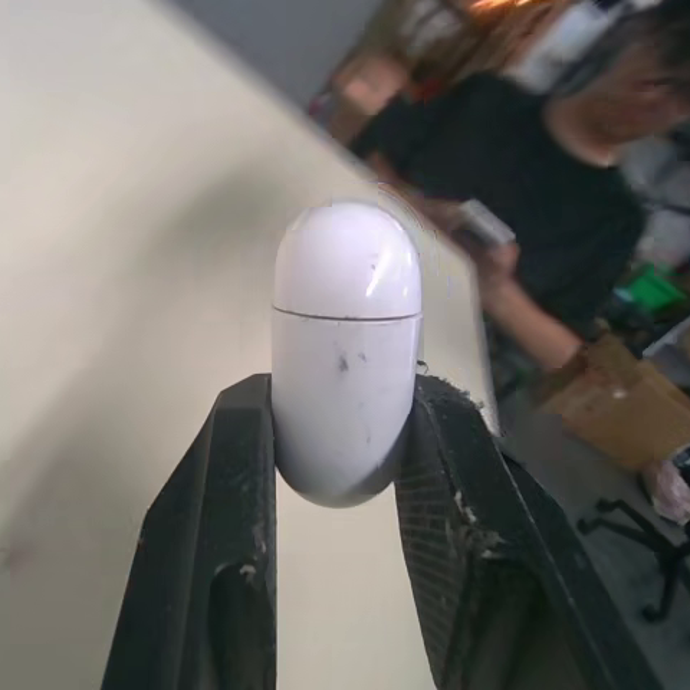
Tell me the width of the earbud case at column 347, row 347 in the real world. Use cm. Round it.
roughly 2 cm

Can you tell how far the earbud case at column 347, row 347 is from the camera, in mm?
roughly 73 mm

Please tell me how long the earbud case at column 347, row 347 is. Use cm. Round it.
roughly 4 cm

